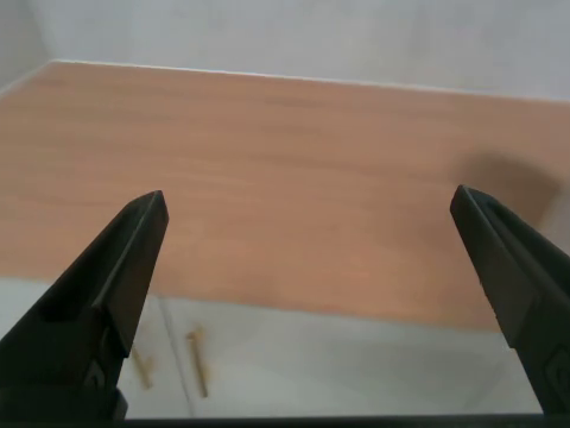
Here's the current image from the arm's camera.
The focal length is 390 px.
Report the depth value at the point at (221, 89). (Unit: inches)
That's 30.4in.
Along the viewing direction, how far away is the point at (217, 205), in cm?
It's roughly 49.9cm from the lens.
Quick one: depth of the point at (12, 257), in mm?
I'd estimate 418mm.
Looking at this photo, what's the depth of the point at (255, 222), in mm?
Roughly 475mm from the viewpoint.
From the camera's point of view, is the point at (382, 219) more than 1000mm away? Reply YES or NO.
NO
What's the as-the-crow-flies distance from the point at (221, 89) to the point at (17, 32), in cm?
roughly 42.6cm
